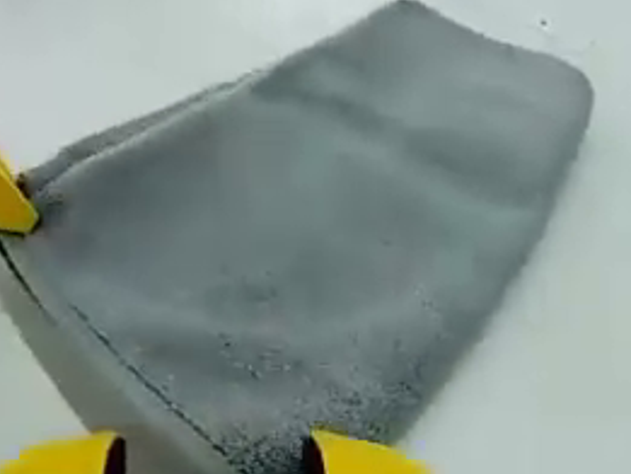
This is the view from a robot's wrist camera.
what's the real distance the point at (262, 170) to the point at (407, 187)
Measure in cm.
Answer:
around 6.5 cm
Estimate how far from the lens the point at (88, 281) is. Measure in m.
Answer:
around 0.165 m
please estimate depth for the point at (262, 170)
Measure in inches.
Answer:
around 8.6 in
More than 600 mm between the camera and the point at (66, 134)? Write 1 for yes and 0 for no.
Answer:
0
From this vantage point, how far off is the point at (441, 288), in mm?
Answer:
around 190 mm
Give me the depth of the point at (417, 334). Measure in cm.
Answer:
around 17.3 cm
